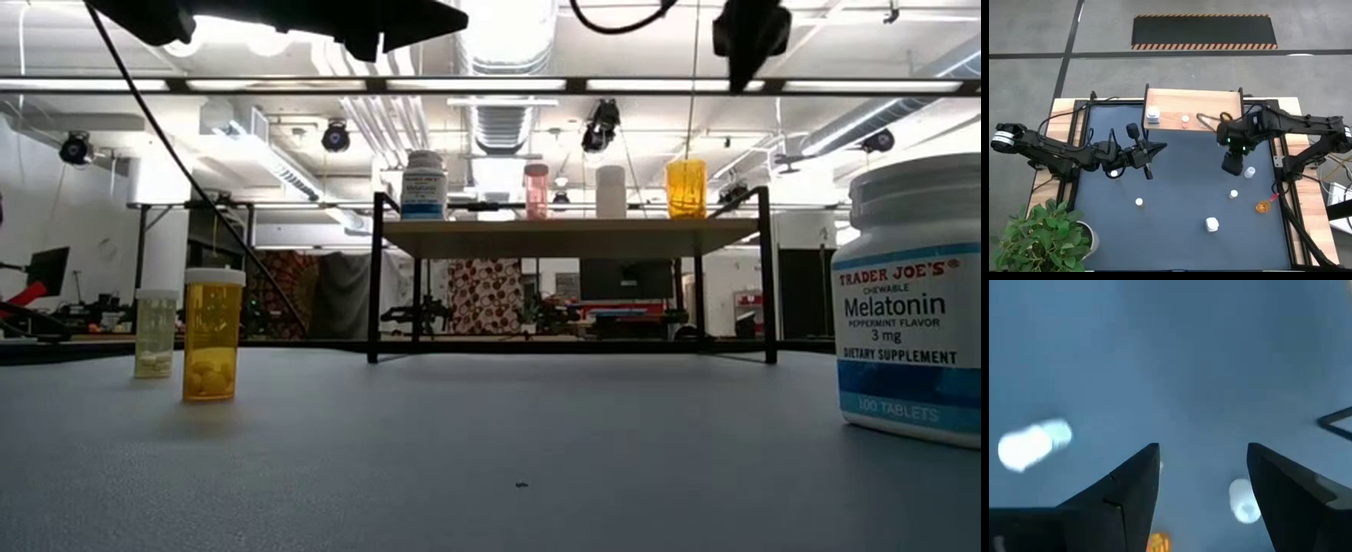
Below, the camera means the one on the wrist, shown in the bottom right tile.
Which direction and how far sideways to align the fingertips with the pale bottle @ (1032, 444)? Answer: 18.7 cm left
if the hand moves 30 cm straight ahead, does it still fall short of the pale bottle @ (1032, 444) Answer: no
